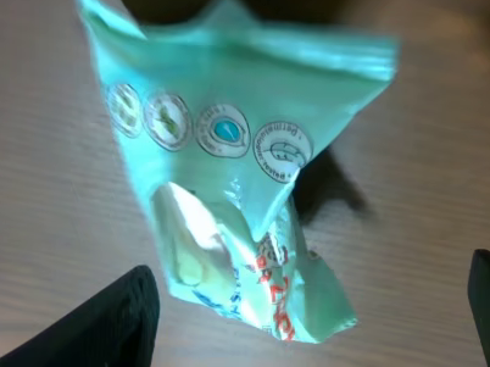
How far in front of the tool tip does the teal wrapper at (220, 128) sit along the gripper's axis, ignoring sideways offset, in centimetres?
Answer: 1.8 centimetres
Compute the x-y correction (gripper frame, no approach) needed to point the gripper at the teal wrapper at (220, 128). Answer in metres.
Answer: 0.020 metres left and 0.035 metres up
